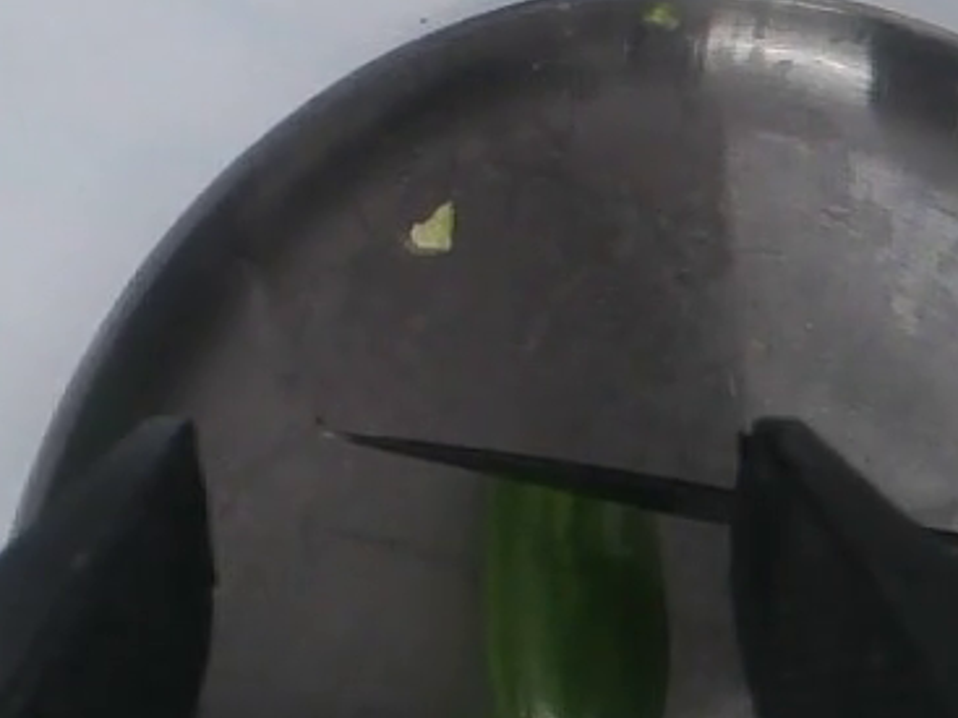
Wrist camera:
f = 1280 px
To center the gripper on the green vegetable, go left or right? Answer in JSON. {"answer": "right"}
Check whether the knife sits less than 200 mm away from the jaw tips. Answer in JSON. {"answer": true}
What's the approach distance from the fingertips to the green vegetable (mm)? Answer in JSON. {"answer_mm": 62}
